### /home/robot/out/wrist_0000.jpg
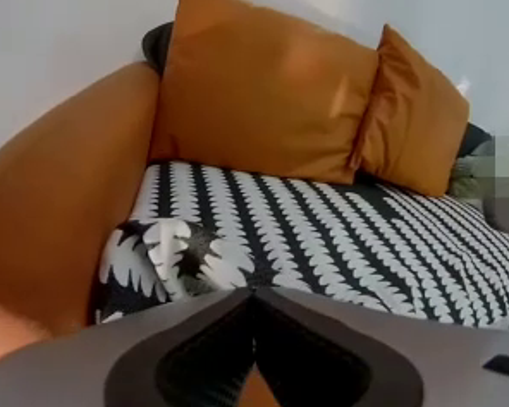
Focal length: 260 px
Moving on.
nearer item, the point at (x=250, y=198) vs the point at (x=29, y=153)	the point at (x=29, y=153)
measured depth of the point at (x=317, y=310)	8.9 cm
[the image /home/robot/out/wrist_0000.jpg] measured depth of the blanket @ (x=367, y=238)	46.1 cm
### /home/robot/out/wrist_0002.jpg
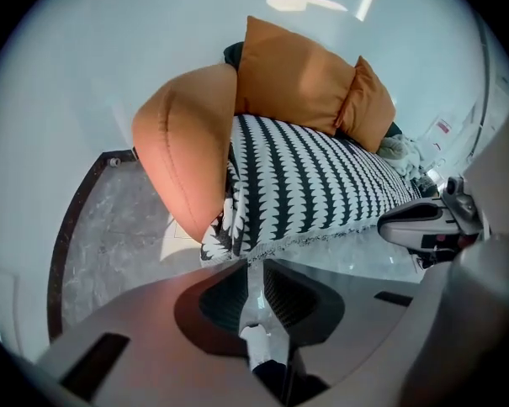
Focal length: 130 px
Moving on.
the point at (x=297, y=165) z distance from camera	30.9 cm
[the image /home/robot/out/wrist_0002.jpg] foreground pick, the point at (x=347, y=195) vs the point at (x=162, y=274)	the point at (x=347, y=195)
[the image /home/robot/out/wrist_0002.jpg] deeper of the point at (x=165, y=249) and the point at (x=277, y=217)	the point at (x=165, y=249)
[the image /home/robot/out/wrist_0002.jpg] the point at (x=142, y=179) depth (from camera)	57.8 cm
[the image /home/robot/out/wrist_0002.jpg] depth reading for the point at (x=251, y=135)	33.8 cm
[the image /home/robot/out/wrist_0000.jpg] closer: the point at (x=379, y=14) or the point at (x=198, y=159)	the point at (x=198, y=159)
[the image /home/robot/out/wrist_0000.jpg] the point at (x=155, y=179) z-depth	46.1 cm
